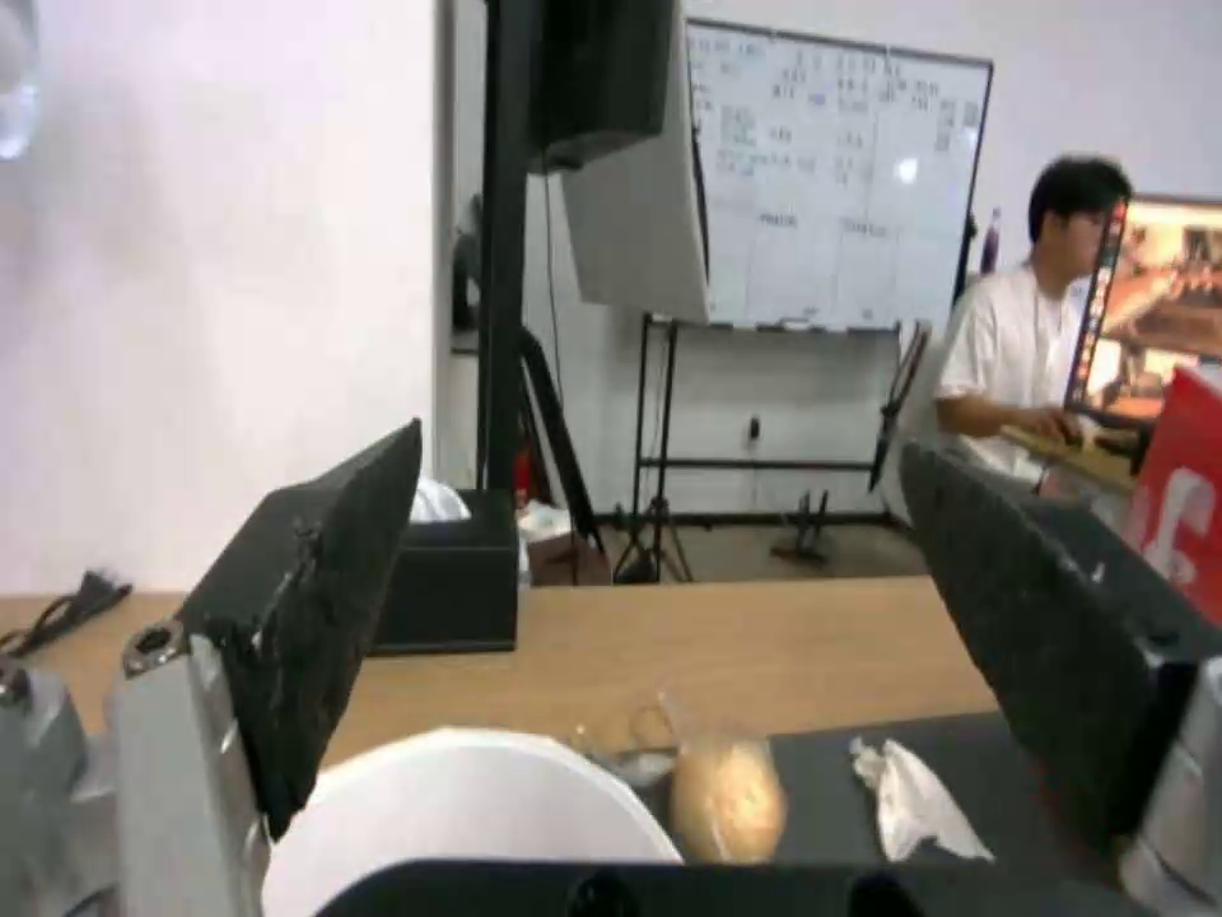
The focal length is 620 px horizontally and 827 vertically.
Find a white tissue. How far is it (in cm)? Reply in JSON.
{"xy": [918, 810], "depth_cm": 47.0}
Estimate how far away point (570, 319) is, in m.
2.982
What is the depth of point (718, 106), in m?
2.731
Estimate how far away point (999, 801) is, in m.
0.514
